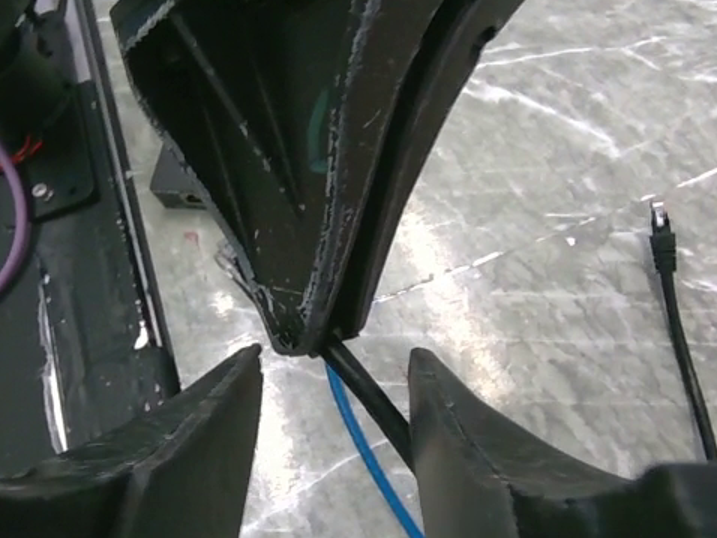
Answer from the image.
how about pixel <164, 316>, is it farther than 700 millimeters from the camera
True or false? False
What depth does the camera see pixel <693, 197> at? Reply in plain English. About 364 millimeters from the camera.
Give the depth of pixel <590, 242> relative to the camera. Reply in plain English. 361 millimeters.
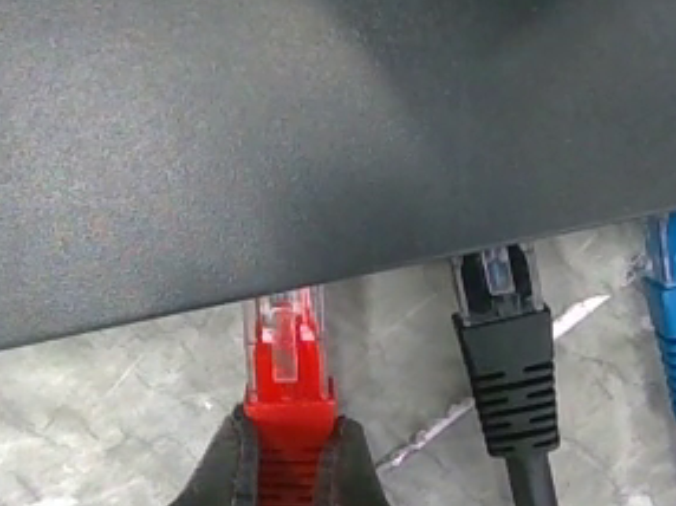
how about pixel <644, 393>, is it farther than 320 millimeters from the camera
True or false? False
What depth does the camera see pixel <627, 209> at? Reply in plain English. About 121 millimeters from the camera.
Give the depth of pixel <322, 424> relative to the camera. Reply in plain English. 135 millimeters.
